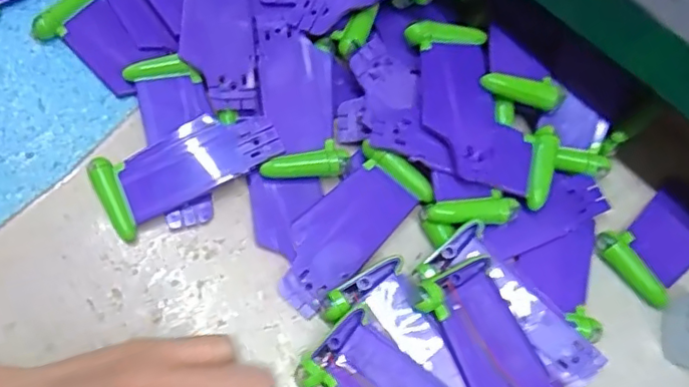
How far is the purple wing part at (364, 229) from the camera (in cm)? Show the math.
Edges: (281, 293), (411, 163)
True size ≈ 8.9 cm
Size in the image = √((411 − 281)² + (293 − 163)²) = 184 px
Focal length ≈ 580 px
Distance = focal length × true size / size in the image = 580 × 8.9 / 184 = 28.1 cm
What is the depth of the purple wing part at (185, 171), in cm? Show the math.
Edges: (102, 208), (271, 124)
True size ≈ 9.3 cm
Size in the image = √((271 − 102)² + (208 − 124)²) = 189 px
Distance = focal length × true size / size in the image = 580 × 9.3 / 189 = 28.5 cm
